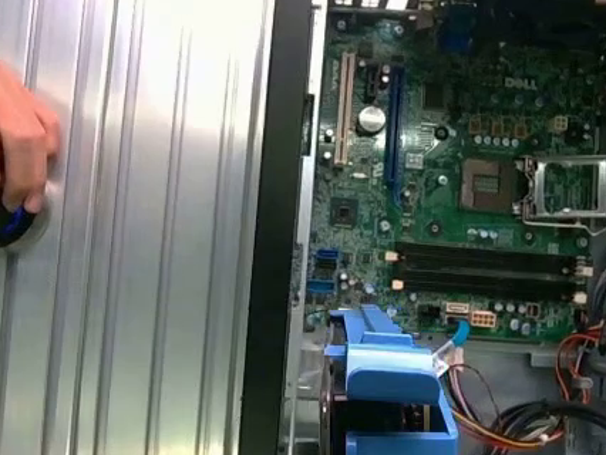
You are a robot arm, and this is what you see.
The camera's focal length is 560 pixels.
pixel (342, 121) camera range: 426 mm
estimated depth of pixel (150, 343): 443 mm
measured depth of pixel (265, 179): 277 mm
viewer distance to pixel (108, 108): 458 mm
